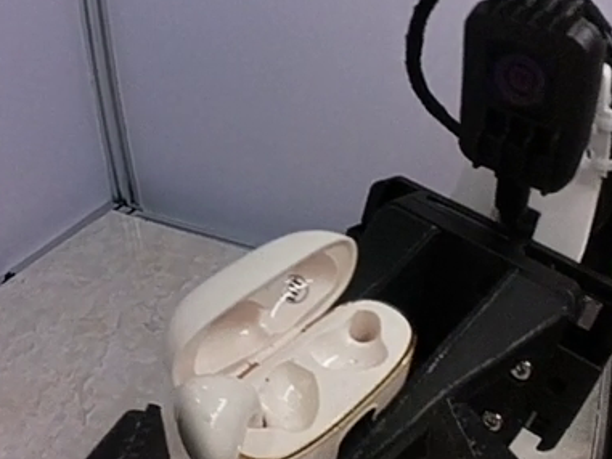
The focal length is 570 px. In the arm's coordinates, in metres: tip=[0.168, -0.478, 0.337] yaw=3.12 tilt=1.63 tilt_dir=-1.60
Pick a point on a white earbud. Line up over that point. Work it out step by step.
White earbud: at (209, 419)
Spot straight below the gripper: (297, 445)
Gap right in the picture ≈ -0.015 m
Gap up in the picture ≈ 0.000 m
Picture right, in the arm's axes = (cos(yaw), sin(yaw)) = (cos(3.12), sin(3.12)) = (-1.000, 0.022)
Picture up, in the arm's axes = (-sin(yaw), cos(yaw)) = (-0.022, -1.000)
Move = gap right × picture right + gap up × picture up = -0.015 × (-1.000, 0.022) + 0.000 × (-0.022, -1.000) = (0.015, 0.000) m
Target = tip + move = (0.168, -0.478) + (0.015, 0.000) = (0.183, -0.478) m
Distance to move = √(0.015² + 0.000²) = 0.015 m
Lined up to begin with (within 0.02 m)? 0.015 < 0.02, so yes
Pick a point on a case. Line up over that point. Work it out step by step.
Case: at (328, 368)
Spot straight below the gripper: (297, 445)
Gap right in the picture ≈ 0.008 m
Gap up in the picture ≈ 0.018 m
Picture right, in the arm's axes = (cos(yaw), sin(yaw)) = (cos(3.12), sin(3.12)) = (-1.000, 0.022)
Picture up, in the arm's axes = (-sin(yaw), cos(yaw)) = (-0.022, -1.000)
Move = gap right × picture right + gap up × picture up = 0.008 × (-1.000, 0.022) + 0.018 × (-0.022, -1.000) = (-0.008, -0.018) m
Target = tip + move = (0.168, -0.478) + (-0.008, -0.018) = (0.160, -0.496) m
Distance to move = √((-0.008)² + (-0.018)²) = 0.01970 m
Lined up to begin with (within 0.02 m)? 0.01970 < 0.02, so yes
